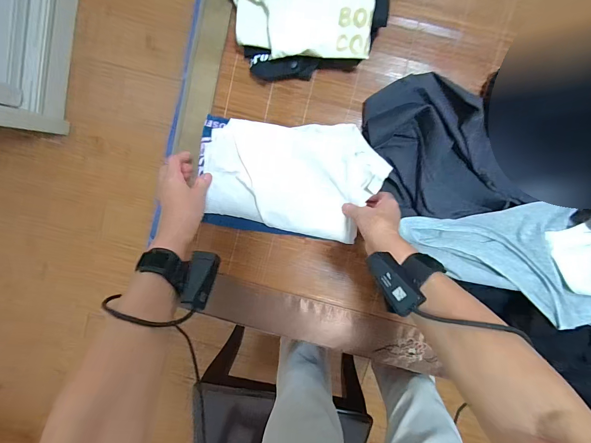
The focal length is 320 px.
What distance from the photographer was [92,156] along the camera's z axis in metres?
1.157

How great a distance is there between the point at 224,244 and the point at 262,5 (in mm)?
398

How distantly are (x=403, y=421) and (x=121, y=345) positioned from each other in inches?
20.50

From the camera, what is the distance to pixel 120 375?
30.4 cm

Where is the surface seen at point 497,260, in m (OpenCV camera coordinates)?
(0.319, 0.062, 0.502)

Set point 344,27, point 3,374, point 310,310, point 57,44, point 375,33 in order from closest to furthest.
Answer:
point 344,27 < point 375,33 < point 310,310 < point 57,44 < point 3,374

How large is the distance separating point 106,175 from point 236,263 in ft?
2.895

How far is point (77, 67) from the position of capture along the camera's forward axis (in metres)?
1.079

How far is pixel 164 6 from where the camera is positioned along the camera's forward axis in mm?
1107

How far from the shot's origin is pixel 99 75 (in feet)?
3.594

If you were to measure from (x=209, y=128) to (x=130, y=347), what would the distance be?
1.206 feet

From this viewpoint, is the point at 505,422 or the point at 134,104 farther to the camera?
the point at 134,104

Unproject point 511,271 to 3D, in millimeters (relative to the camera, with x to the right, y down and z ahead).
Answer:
(335, 78, 493)

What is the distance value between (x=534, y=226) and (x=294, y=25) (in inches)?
19.48

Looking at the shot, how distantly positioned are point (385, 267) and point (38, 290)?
4.965 feet

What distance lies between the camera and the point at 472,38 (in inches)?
20.40

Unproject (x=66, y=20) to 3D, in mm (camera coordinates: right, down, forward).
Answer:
(-752, -663, 1045)

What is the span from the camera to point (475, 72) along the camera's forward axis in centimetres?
52.5

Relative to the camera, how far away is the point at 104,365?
0.302m

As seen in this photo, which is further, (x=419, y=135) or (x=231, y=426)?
(x=231, y=426)

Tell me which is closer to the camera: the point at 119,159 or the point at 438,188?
the point at 438,188

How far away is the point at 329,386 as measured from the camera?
2.609 ft

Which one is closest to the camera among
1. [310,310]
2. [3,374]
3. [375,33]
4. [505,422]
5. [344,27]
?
[505,422]
